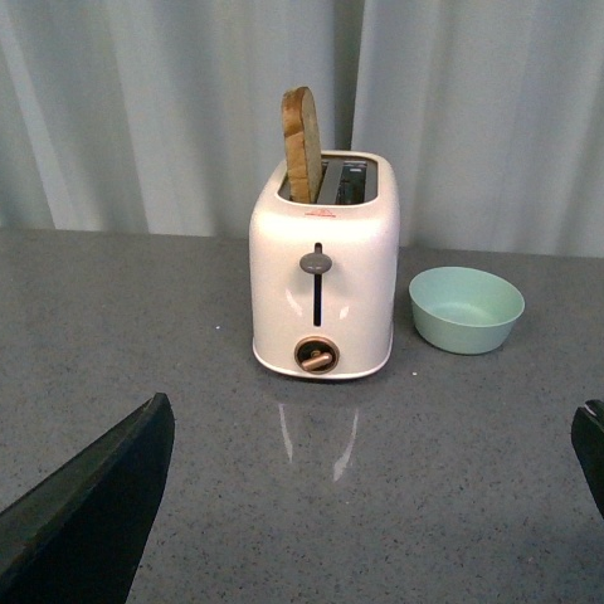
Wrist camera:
Prompt: From the camera, how far is the toaster?
Response: 37.2 cm

Prompt: lateral offset of the toaster from the gripper fingers?
Response: left: 0.9 cm

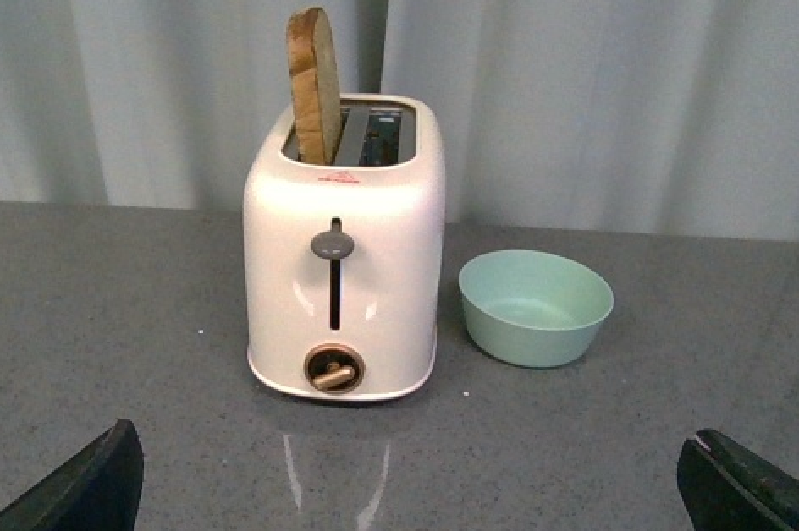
Prompt: From the camera, how far is the toaster?
Response: 37.2 cm

Prompt: lateral offset of the toaster from the gripper fingers?
Response: left: 0.9 cm

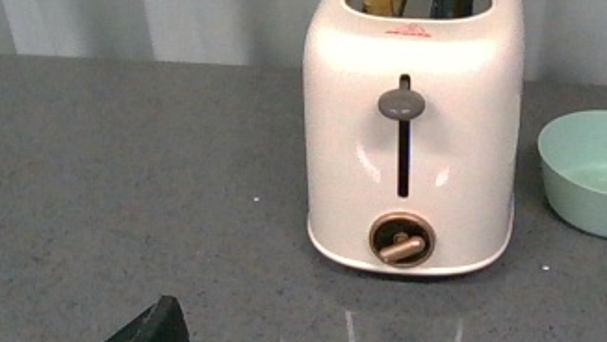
Prompt: From the camera, how far is the toaster?
Response: 37.5 cm

Prompt: lateral offset of the toaster from the gripper fingers?
Response: left: 0.7 cm

